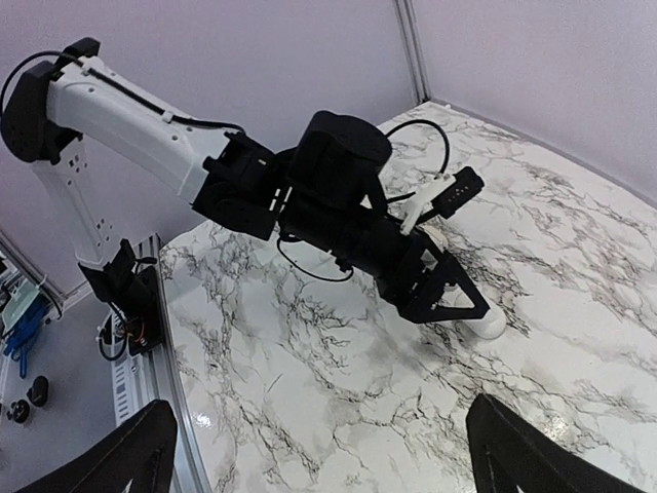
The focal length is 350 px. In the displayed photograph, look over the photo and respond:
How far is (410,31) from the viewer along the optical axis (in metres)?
0.71

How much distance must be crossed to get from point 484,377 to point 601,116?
0.45 metres

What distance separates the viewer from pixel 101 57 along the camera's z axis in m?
0.49

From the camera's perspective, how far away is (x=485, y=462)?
8.0cm

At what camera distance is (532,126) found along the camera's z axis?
1.862ft

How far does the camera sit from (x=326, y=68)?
0.70 meters

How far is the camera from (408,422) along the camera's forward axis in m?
0.31

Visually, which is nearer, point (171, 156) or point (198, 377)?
point (171, 156)

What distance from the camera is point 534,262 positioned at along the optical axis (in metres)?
0.39

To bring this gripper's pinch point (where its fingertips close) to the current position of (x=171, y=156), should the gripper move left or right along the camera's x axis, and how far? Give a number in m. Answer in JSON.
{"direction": "left", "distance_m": 0.126}

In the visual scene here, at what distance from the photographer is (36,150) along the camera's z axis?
0.876 feet

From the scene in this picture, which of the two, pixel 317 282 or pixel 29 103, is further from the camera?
pixel 317 282

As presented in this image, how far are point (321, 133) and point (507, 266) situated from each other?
0.30 m

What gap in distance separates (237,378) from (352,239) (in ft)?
0.78

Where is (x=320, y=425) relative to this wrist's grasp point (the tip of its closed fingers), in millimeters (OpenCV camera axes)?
(0, 139, 245)

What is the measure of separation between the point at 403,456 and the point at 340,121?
1.012ft

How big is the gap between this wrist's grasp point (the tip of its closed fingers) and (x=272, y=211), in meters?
0.23

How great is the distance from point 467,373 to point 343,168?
0.24 meters

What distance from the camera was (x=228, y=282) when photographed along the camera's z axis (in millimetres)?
542

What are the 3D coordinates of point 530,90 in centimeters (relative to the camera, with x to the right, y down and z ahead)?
(38.2, -27.8, 52.3)

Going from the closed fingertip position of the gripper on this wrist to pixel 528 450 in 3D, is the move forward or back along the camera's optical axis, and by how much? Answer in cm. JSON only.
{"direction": "back", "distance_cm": 3.3}

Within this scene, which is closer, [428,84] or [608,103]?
[608,103]

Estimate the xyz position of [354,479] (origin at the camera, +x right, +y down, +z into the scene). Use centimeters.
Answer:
(3.3, 22.5, 28.7)

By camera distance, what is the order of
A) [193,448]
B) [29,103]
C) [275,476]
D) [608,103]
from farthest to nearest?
[608,103] > [193,448] > [275,476] > [29,103]

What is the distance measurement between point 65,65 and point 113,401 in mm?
455

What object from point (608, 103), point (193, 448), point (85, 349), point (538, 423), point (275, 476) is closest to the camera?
point (538, 423)

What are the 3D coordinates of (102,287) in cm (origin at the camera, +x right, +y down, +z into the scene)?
(-32.4, 6.4, 45.6)
